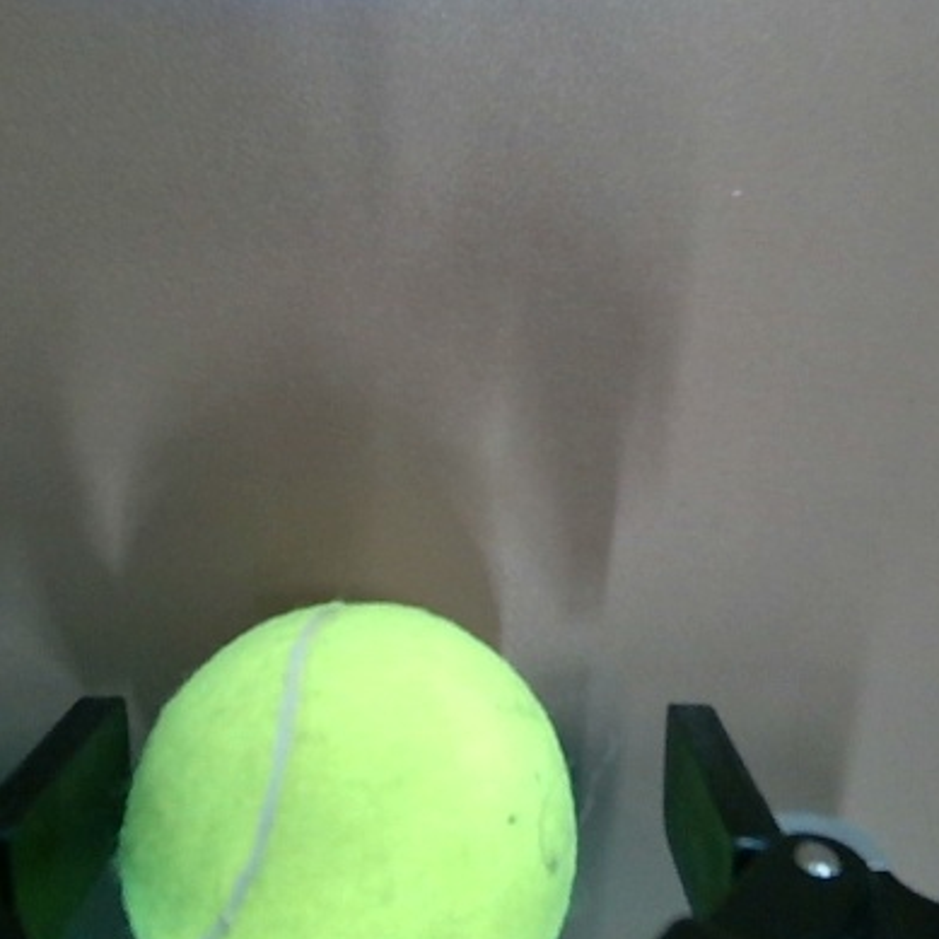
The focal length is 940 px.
> Does the tennis ball at (348, 790) lie closer than 53 mm to the tips of the claw? Return a boolean.
true
